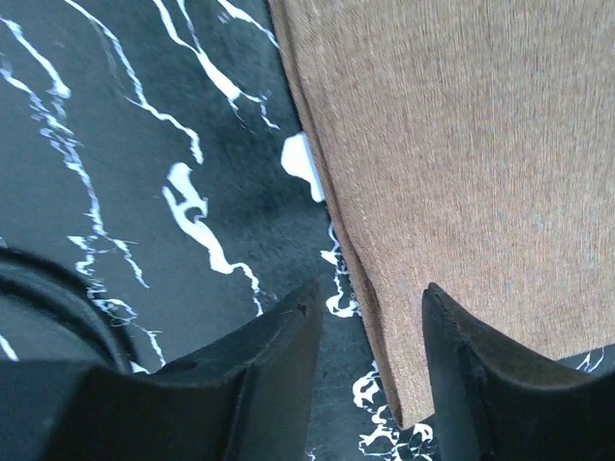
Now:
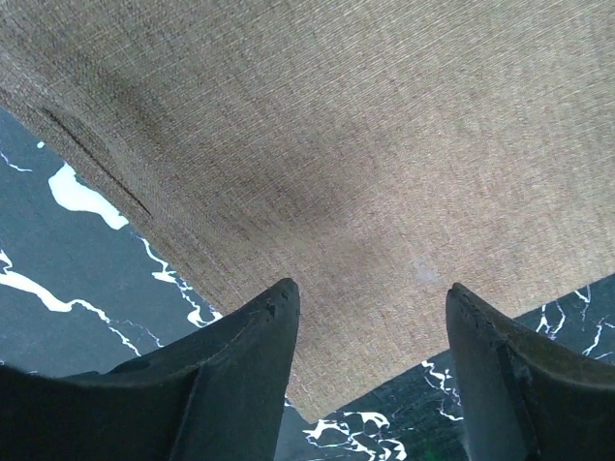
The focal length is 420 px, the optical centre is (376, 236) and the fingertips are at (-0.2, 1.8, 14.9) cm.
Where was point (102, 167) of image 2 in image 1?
[321, 150]
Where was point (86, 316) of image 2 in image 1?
[240, 282]
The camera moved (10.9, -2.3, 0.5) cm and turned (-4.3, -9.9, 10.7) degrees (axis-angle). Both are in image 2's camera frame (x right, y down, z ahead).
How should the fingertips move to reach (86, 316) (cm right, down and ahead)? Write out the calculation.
Match in image 1: (240, 282)
Lens distortion: small
With the camera's turn undone = (240, 282) rotated by (4.3, 9.9, -10.7) degrees = (324, 266)
Parallax in x = 324 - 86 = 238 px
Pixels from centre = 324 - 376 = -52 px
Depth = (focal length · move right - pixels from centre · move ahead) / parallax = (420 · 10.9 - (-52) · 0.5) / 238 = (4578 - (-26)) / 238 = 4604 / 238 = 19.3 cm
Right of the camera ≈ -13.5 cm
Down from the camera ≈ 3.7 cm
From the fingertips = (right, down, depth) - fingertips = (-13.5, 3.7, 19.3) - (-0.2, 1.8, 14.9) = (-13.3, 1.9, 4.4) cm
Between the fingers? no
